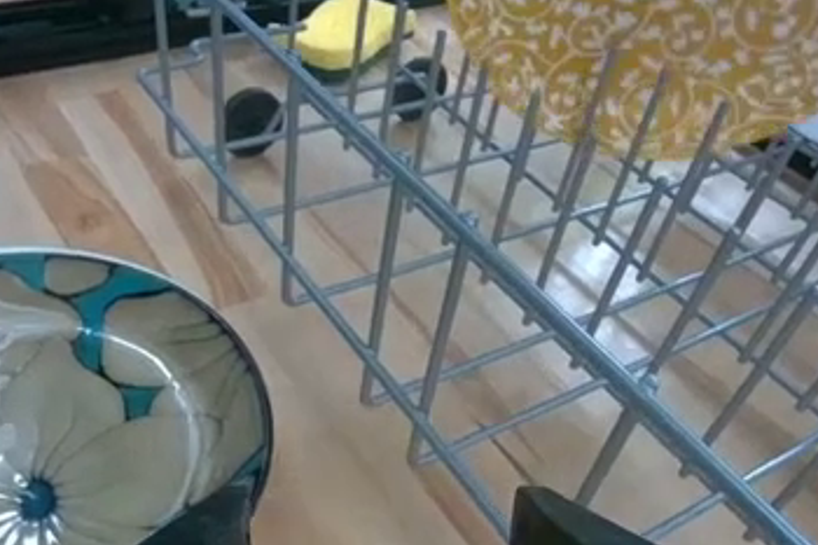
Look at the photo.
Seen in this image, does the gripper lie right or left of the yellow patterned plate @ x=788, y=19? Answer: left
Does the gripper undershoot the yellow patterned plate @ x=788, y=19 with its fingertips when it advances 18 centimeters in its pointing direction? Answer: yes
